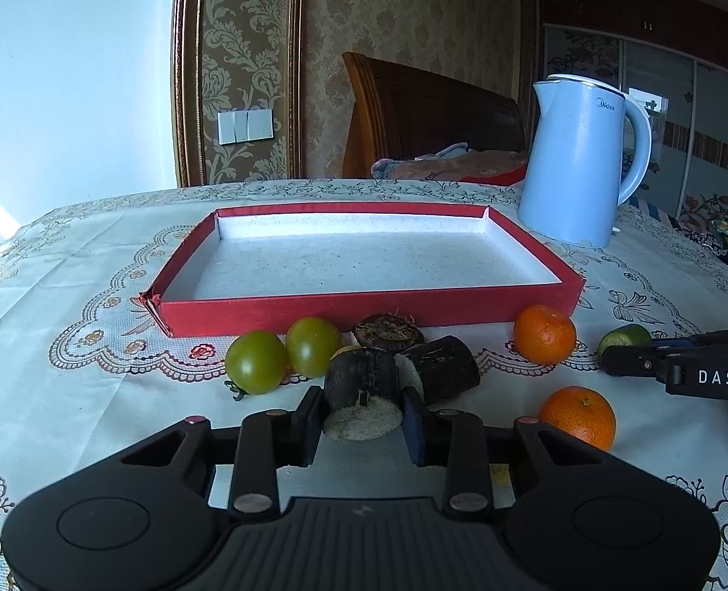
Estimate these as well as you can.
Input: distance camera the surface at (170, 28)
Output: 62.1 cm.
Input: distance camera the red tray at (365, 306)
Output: 22.7 cm.
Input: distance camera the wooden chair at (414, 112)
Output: 135.2 cm.
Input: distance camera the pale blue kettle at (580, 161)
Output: 39.8 cm.
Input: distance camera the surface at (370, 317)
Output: 22.4 cm.
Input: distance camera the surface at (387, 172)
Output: 120.1 cm.
